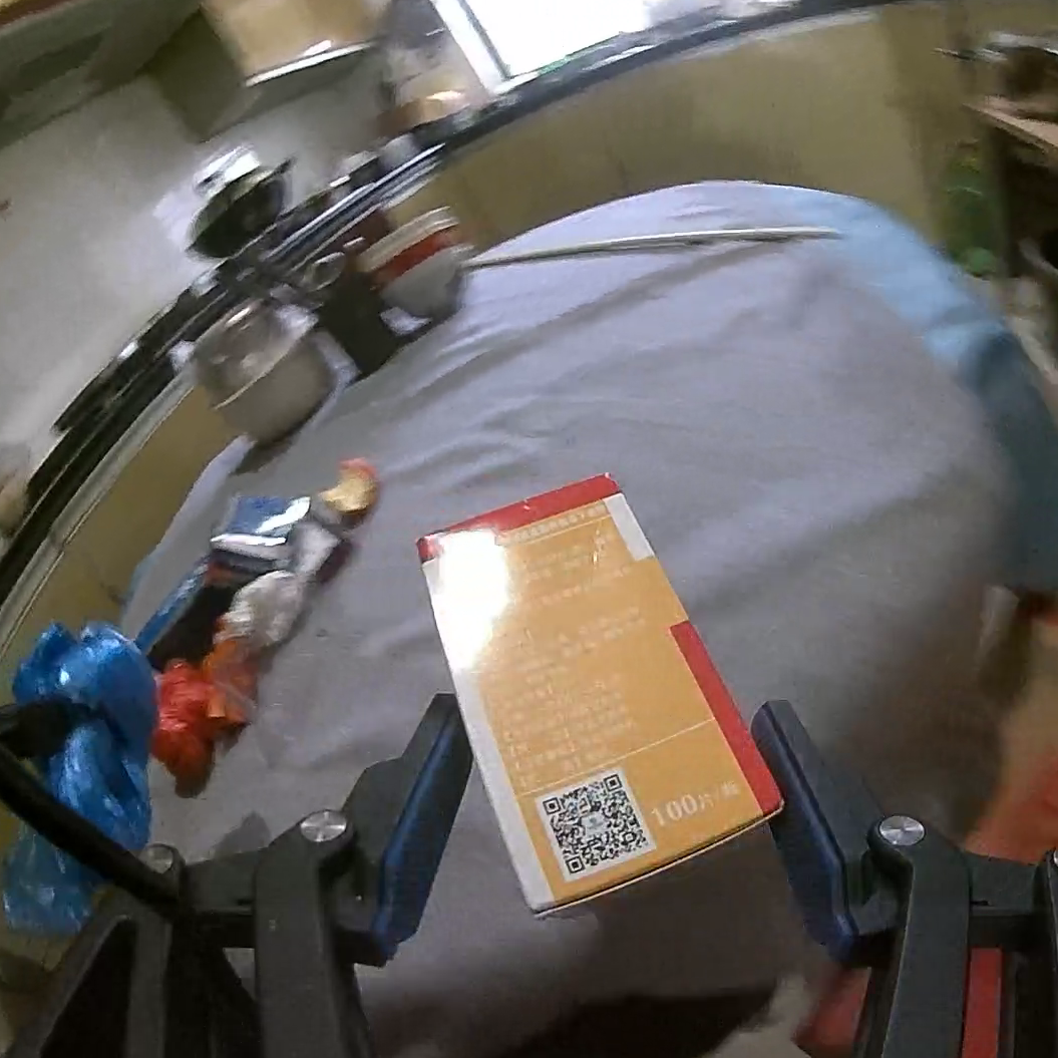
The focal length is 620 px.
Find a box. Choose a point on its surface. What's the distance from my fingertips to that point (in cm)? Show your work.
Where the fingertips would meet: pixel (609, 715), depth: about 12.9 cm
Box: pixel (620, 764), depth: about 10.0 cm
Ahead = object depth - fingertip depth = 10.0 - 12.9 = -2.9 cm
Right of the fingertips: about 0.2 cm
Down from the fingertips: about 0.0 cm
Distance = sqrt(ahead^2 + right^2 + down^2) = sqrt((-2.9)^2 + 0.2^2 + 0.0^2) = 2.9 cm
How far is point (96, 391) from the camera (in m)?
0.703
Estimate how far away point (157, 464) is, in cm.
74.0
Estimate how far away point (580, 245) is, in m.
0.614
